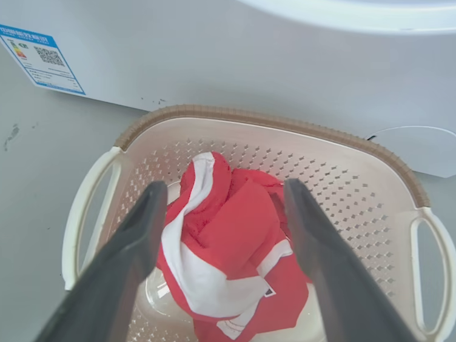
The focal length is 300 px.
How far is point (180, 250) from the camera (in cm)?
23.5
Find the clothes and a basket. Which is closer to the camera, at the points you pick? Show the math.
Clothes: at (228, 257), depth ≈ 24.8 cm
Basket: at (392, 173), depth ≈ 29.8 cm
Compare the depths: 24.8 < 29.8
Closer: clothes
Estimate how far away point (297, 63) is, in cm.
27.3
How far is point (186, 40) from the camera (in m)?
0.273
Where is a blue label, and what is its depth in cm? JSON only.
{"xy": [37, 57], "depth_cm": 34.3}
